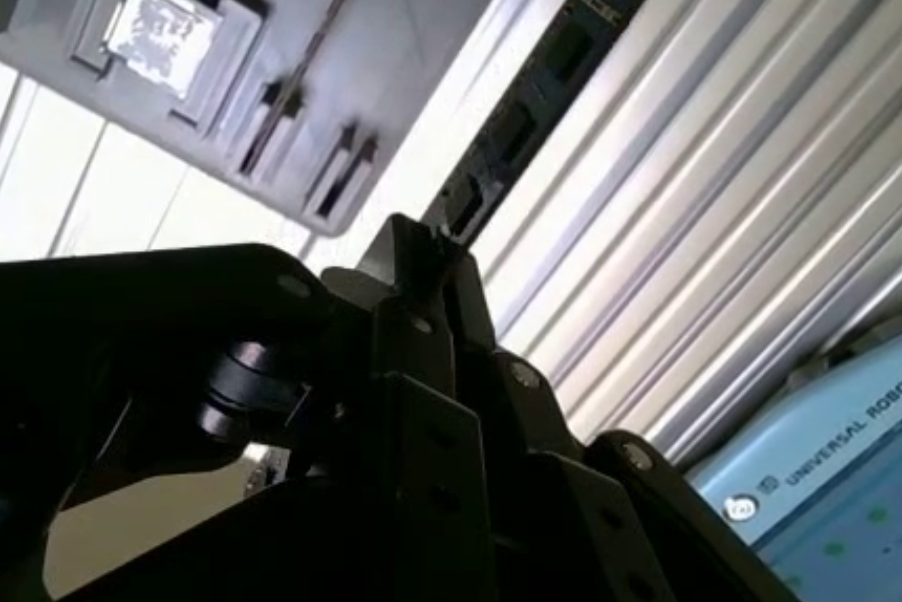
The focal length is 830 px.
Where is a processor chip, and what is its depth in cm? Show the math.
Position in the image: (164, 30)
Endpoints: (118, 12), (205, 58)
Size in the image = √((205 − 118)² + (58 − 12)²) = 98 px
Physical size ≈ 3.6 cm
Depth = focal length × physical size / size in the image = 830 × 3.6 / 98 = 30.5 cm
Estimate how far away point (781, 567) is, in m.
0.418
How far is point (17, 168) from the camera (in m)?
0.366
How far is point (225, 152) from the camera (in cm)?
34.8
